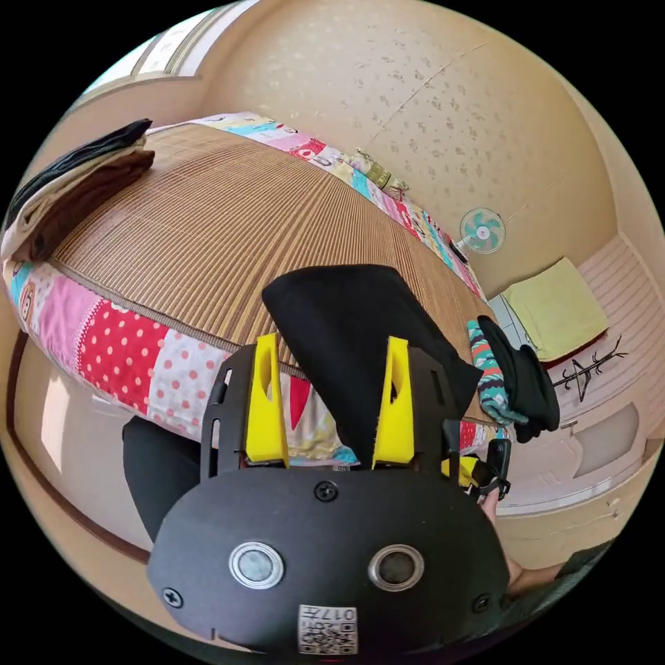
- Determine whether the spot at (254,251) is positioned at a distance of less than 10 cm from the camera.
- No
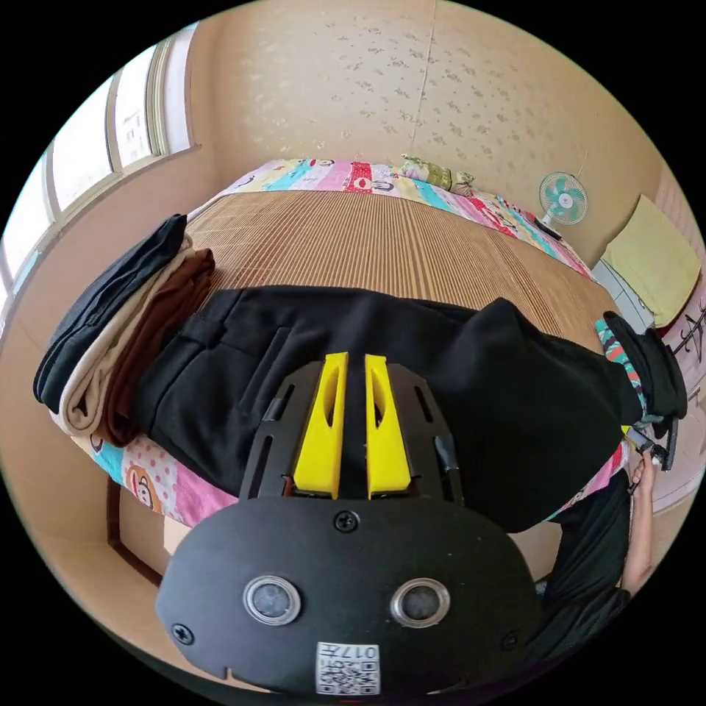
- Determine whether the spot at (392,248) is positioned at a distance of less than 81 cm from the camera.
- Yes
